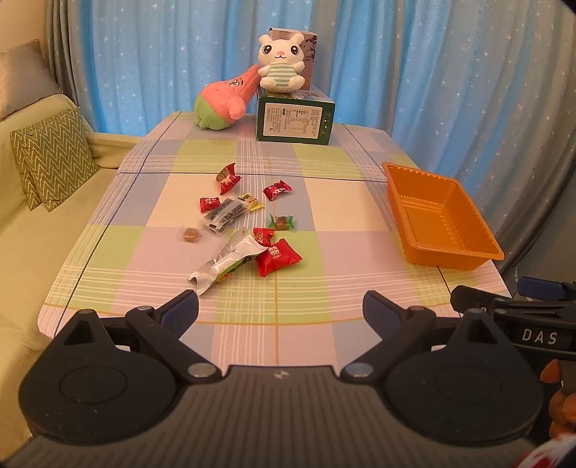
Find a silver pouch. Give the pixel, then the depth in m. 227,261, 0.355 meters
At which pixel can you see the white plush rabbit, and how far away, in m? 280,61, 0.608 meters
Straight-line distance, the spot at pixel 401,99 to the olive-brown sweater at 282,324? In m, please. I can't tell, because I don't see any olive-brown sweater.
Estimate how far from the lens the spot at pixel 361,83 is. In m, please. approx. 0.914 meters
